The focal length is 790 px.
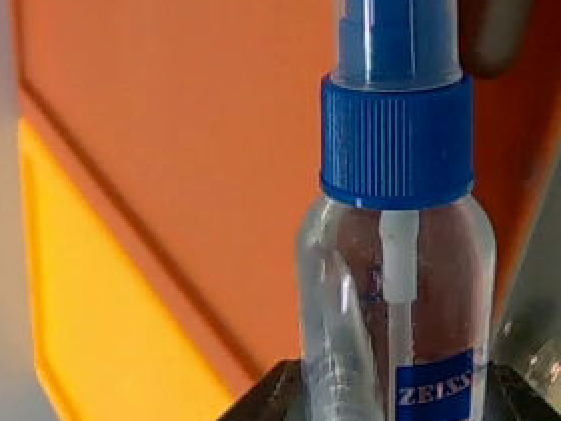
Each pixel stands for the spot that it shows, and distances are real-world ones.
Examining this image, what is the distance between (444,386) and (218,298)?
0.119m

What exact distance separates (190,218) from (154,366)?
79mm

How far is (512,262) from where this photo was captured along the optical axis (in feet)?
0.721

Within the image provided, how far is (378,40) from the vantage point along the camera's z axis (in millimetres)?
112

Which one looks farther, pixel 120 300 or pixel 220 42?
pixel 120 300

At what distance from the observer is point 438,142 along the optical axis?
0.374 ft

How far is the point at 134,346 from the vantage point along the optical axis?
0.310 metres

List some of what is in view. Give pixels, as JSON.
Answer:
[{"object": "clear spray bottle", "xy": [396, 338]}]

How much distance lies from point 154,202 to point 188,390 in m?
0.064

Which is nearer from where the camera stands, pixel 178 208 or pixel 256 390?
pixel 256 390

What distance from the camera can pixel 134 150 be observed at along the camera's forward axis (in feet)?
0.878

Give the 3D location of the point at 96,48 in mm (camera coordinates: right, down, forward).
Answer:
(-60, -53, 276)

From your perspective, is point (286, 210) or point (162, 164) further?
point (162, 164)

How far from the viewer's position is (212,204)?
0.738ft

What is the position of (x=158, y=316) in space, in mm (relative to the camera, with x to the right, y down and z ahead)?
(-41, 37, 278)

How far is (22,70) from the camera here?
0.354 metres

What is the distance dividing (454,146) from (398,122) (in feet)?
0.033

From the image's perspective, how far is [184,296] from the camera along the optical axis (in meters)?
0.250
